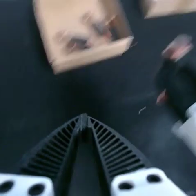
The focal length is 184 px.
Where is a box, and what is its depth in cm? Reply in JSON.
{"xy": [93, 57], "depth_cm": 36.6}
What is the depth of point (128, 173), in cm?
8.0
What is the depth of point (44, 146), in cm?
9.6
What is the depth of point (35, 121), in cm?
34.5
